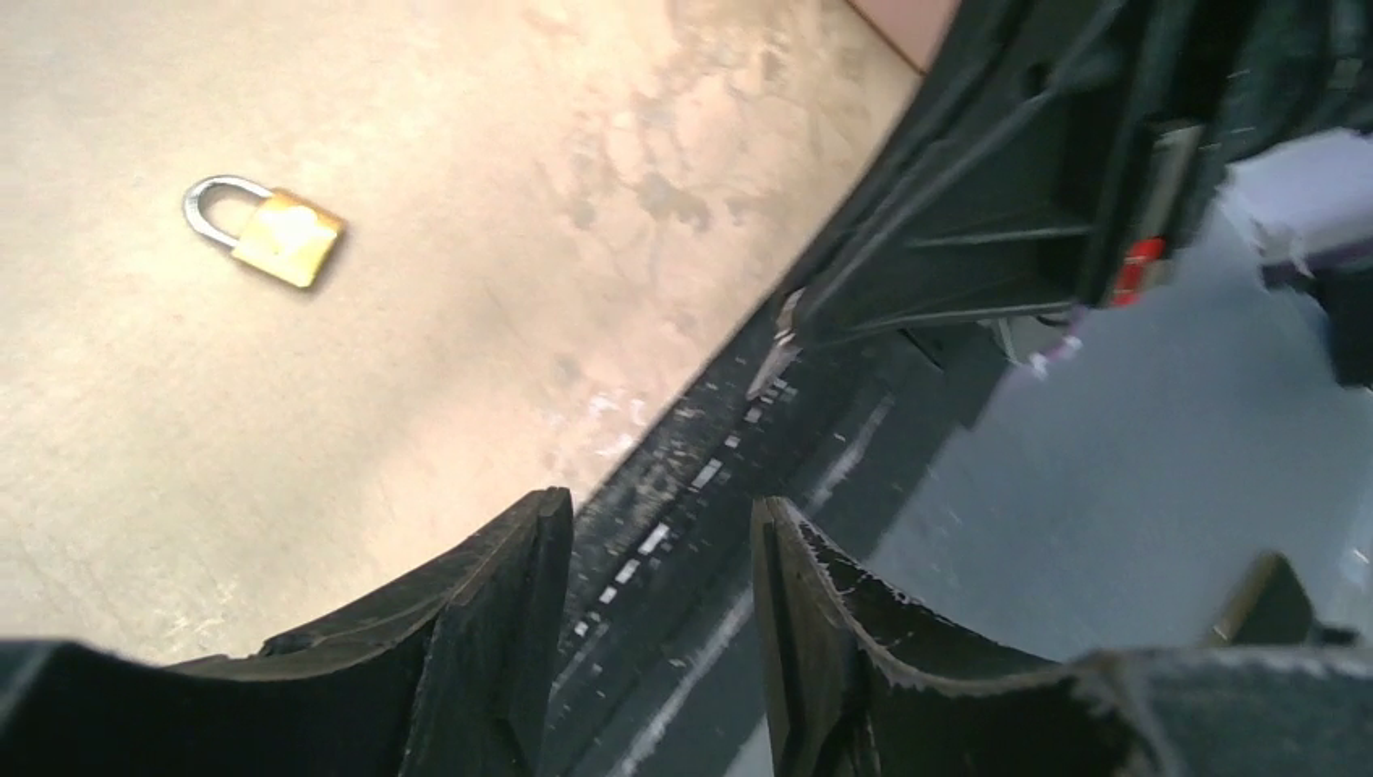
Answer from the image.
Query: Across, is the padlock bigger than 86 mm? True or false?
Result: False.
Query: How far away does the padlock sit from the point where this was shot? [millimetres] Tell me briefly.
Result: Close to 310 mm.
